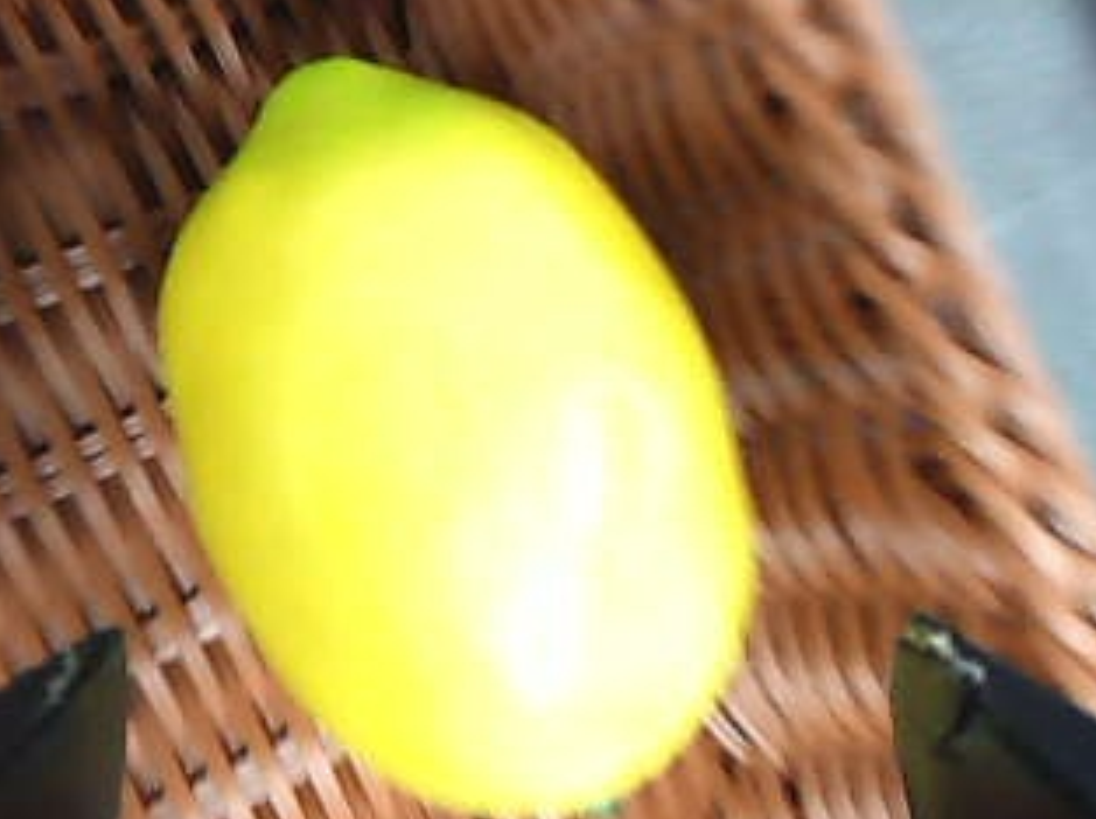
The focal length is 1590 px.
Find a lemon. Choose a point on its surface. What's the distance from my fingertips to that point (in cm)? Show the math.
Where the fingertips would meet: at (515, 677), depth: about 13.3 cm
Lemon: at (460, 442), depth: about 14.8 cm
Ahead = object depth - fingertip depth = 14.8 - 13.3 = 1.5 cm
Right of the fingertips: about -0.5 cm
Down from the fingertips: about -1.9 cm
Straight-line distance = sqrt(ahead^2 + right^2 + down^2) = sqrt(1.5^2 + (-0.5)^2 + (-1.9)^2) = 2.5 cm
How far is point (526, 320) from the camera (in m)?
0.15
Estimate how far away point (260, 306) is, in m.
0.15
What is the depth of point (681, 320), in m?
0.16
